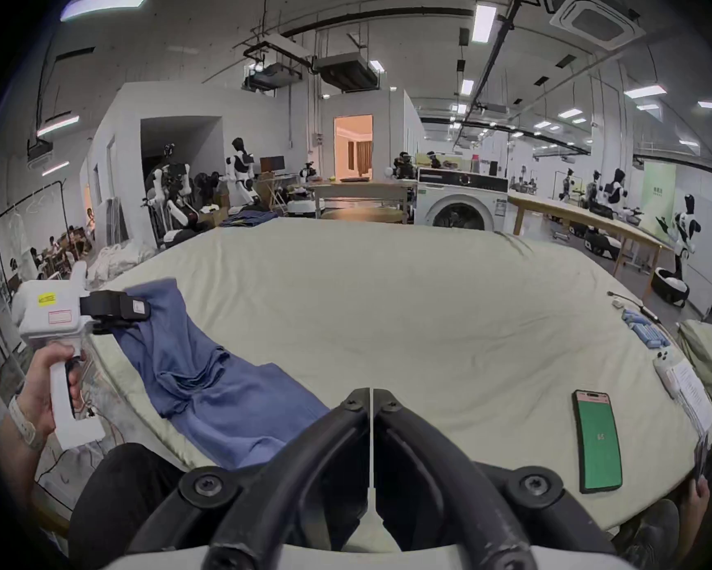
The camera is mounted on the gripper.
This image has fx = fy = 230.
Euclidean distance pixel column 250, row 174 to pixel column 274, row 174 (cm) ... 154
3D dist pixel column 303, row 386 to pixel column 295, row 336 (cm) ... 11
pixel column 303, row 386 distance from viewpoint (cm) ... 28
camera-nearest of pixel column 274, row 174 and pixel column 442, row 212 ... pixel column 442, row 212
pixel column 374, row 261 distance from lens (cm) ... 65
depth at pixel column 400, row 272 (cm) ... 59
pixel column 250, row 174 depth (cm) ... 349
pixel column 295, row 336 depth value (cm) ... 38
